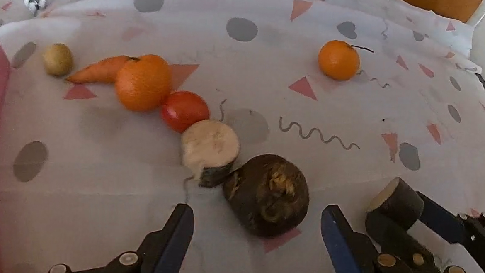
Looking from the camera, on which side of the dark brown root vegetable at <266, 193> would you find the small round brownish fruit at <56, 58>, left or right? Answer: left
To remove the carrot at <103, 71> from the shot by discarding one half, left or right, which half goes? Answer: left
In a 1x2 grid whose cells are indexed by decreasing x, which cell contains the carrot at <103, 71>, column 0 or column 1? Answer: column 1
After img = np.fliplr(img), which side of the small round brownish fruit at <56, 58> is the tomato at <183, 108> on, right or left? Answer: left
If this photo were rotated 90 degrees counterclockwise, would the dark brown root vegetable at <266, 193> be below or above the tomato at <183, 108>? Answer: above
